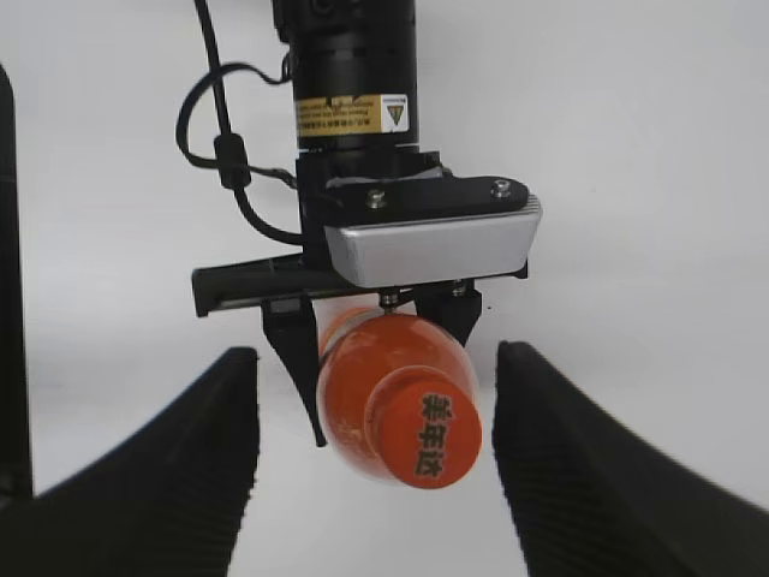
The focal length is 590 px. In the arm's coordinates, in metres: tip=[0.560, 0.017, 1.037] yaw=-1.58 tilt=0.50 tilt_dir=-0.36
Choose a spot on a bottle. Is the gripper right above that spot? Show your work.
Bottle: pixel (399, 384)
Spot straight below the gripper: (324, 345)
Gap right in the picture ≈ 0.014 m
Gap up in the picture ≈ -0.005 m
Picture right, in the arm's axes = (cos(yaw), sin(yaw)) = (cos(-1.58), sin(-1.58)) = (-0.009, -1.000)
Picture up, in the arm's axes = (-sin(yaw), cos(yaw)) = (1.000, -0.009)
Move = gap right · picture right + gap up · picture up = 0.014 · (-0.009, -1.000) + (-0.005) · (1.000, -0.009) = (-0.005, -0.014) m
Goal = tip + move = (0.560, 0.017) + (-0.005, -0.014) = (0.555, 0.003) m
Length of the move = √((-0.005)² + (-0.014)²) = 0.015 m
Lined up (within 0.02 m)? 0.015 < 0.02, so yes
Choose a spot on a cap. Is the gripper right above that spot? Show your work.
Cap: pixel (423, 421)
Spot straight below the gripper: (324, 345)
Gap right in the picture ≈ 0.018 m
Gap up in the picture ≈ -0.014 m
Picture right, in the arm's axes = (cos(yaw), sin(yaw)) = (cos(-1.58), sin(-1.58)) = (-0.009, -1.000)
Picture up, in the arm's axes = (-sin(yaw), cos(yaw)) = (1.000, -0.009)
Move = gap right · picture right + gap up · picture up = 0.018 · (-0.009, -1.000) + (-0.014) · (1.000, -0.009) = (-0.014, -0.018) m
Goal = tip + move = (0.560, 0.017) + (-0.014, -0.018) = (0.546, -0.001) m
Length of the move = √((-0.014)² + (-0.018)²) = 0.023 m
Lined up (within 0.02 m)? 0.023 ≥ 0.02, so no
